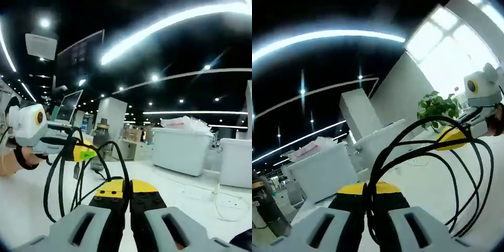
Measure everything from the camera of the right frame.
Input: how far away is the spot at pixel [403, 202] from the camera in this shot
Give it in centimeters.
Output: Close to 6.3cm.
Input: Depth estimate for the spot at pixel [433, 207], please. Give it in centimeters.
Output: Looks like 17.0cm.
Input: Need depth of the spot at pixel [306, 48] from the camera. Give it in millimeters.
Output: 1379mm from the camera.
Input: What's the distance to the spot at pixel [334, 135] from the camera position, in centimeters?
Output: It's roughly 532.5cm from the lens.
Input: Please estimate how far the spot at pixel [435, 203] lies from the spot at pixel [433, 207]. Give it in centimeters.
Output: Around 1.4cm, point to point.
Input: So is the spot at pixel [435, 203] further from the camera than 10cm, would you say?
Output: yes
